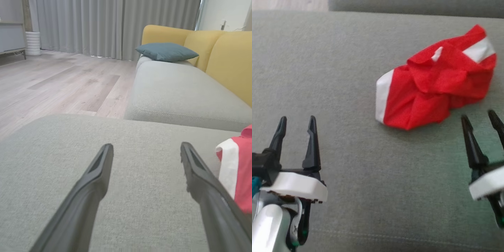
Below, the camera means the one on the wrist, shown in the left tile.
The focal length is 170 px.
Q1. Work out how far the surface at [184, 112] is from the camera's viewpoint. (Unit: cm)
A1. approx. 60.8 cm

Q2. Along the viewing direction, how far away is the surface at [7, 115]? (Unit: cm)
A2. approx. 121.2 cm

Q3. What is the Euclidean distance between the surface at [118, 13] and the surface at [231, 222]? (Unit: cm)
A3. approx. 385.4 cm

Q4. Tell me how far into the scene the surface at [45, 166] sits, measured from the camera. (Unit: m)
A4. approx. 0.289 m

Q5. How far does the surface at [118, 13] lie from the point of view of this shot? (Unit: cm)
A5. approx. 326.6 cm

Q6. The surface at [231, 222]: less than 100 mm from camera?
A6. yes

